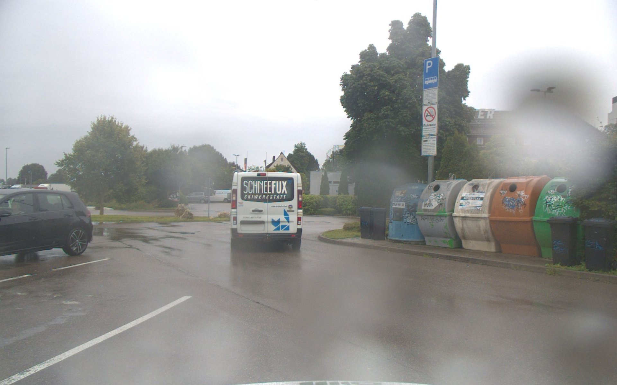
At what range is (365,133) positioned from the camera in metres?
18.6

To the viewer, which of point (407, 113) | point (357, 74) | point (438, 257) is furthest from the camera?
point (357, 74)

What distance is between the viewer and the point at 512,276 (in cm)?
938

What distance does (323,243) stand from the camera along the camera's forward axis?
1530 centimetres

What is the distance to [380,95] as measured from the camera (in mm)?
18331

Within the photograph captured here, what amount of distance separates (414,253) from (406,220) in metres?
1.69

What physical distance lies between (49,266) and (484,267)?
8.78 metres

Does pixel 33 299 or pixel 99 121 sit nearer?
pixel 33 299

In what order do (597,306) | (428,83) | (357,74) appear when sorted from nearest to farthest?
(597,306), (428,83), (357,74)

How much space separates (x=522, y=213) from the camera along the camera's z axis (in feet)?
37.2

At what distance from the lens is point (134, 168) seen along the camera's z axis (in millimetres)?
29953

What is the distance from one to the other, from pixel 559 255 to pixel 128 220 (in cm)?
2059

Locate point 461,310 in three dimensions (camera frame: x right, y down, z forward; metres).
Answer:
(3.59, 2.79, 12.56)

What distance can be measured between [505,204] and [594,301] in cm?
462

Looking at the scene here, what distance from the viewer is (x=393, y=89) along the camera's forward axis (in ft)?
58.3

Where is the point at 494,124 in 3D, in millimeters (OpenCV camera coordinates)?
(22906, -7926, 65855)

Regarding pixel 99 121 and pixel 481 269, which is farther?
pixel 99 121

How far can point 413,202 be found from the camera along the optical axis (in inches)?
561

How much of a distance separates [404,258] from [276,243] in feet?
10.4

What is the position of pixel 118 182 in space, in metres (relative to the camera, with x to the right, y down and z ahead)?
(-11.43, -0.40, 30.44)

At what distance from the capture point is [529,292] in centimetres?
802

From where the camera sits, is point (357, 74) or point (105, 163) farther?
point (105, 163)

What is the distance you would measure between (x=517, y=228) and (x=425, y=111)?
5.65m
